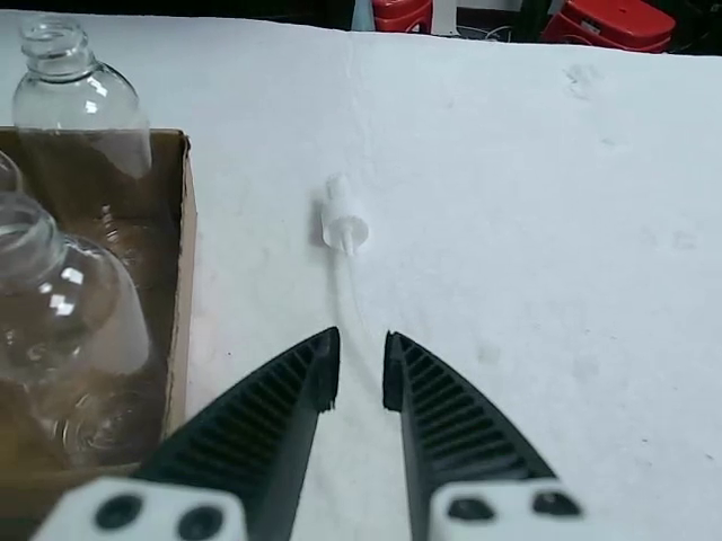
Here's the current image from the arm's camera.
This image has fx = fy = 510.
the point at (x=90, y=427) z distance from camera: 0.203m
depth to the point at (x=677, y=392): 0.255m
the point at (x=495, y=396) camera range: 0.239m
